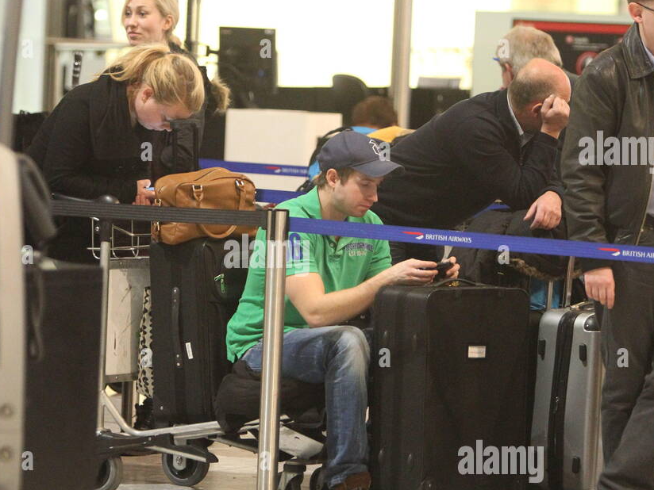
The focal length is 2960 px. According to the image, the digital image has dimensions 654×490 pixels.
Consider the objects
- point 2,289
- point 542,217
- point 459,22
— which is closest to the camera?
point 2,289

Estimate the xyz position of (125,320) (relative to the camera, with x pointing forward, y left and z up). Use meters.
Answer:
(10.53, 0.72, -0.27)

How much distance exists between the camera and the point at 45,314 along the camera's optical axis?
6.63m

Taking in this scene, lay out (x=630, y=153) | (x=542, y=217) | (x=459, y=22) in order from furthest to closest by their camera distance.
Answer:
(x=459, y=22), (x=542, y=217), (x=630, y=153)

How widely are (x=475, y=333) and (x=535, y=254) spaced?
964mm

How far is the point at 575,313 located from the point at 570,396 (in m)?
0.29

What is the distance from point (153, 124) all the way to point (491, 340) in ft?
5.98

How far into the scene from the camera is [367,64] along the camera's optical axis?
74.2ft

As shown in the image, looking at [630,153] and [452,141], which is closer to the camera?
[630,153]

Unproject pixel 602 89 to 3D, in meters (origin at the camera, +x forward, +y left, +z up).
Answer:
(8.90, -0.83, 0.46)

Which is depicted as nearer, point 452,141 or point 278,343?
point 278,343

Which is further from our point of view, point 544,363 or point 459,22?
point 459,22

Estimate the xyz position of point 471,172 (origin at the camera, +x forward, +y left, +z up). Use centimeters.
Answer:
(1077, -52, 26)

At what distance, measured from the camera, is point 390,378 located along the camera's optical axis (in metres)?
9.40

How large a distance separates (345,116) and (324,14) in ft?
14.6

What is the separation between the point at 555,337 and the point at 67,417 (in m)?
3.63

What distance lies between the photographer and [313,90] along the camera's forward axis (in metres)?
19.1

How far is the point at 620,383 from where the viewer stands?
894cm

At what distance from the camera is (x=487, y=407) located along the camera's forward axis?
9462 mm

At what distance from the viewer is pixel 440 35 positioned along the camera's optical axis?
2225 centimetres

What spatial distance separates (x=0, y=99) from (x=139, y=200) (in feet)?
16.5

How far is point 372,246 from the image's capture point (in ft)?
32.7

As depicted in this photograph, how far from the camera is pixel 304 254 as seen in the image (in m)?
9.57
